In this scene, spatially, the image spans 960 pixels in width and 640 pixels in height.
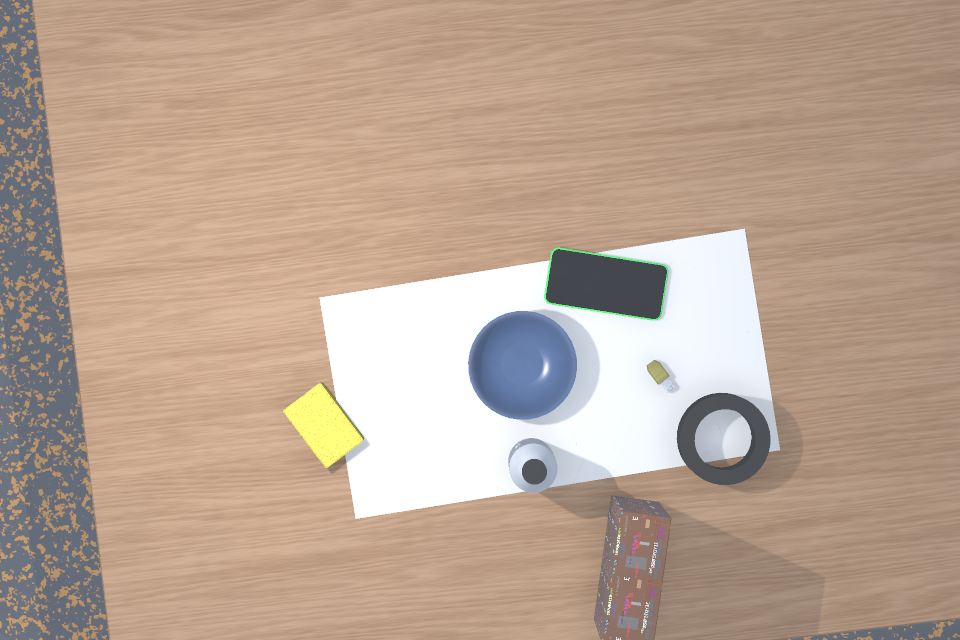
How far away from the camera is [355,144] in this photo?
309.9 centimetres

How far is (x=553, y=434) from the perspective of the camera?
3.104 metres

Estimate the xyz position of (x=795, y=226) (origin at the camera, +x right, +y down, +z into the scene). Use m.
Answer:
(0.399, -0.118, 3.101)

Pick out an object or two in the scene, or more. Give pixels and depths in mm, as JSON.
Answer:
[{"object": "sponge", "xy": [323, 425], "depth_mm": 3066}]

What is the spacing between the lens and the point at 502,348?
3098 millimetres

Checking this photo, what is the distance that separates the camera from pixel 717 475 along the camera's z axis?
3057 millimetres

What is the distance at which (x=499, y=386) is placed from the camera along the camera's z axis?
121.86 inches

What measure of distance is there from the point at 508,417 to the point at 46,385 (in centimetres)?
97.9

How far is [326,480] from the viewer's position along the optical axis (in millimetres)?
3106

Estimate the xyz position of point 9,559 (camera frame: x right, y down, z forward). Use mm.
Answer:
(-718, 366, 3744)

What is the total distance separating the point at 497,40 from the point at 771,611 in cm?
80.1

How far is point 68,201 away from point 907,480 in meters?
1.118

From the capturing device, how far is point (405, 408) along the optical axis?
3.104 meters

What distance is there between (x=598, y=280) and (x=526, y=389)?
0.541 ft

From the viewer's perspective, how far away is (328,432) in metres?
3.066
